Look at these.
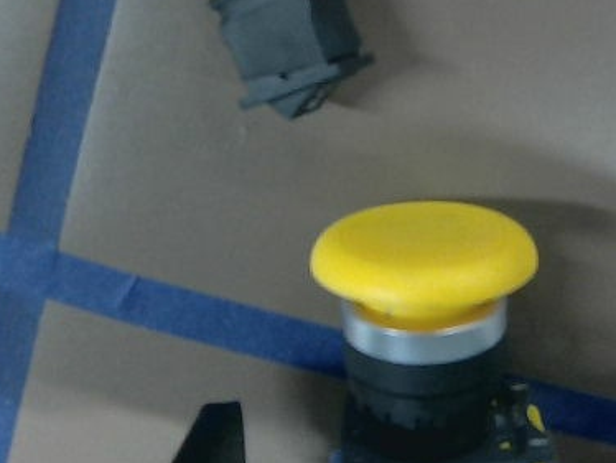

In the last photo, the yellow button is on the right.
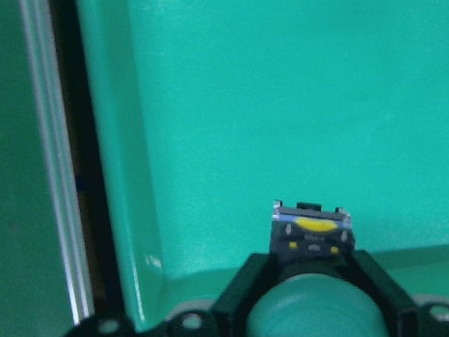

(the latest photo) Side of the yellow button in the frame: right.
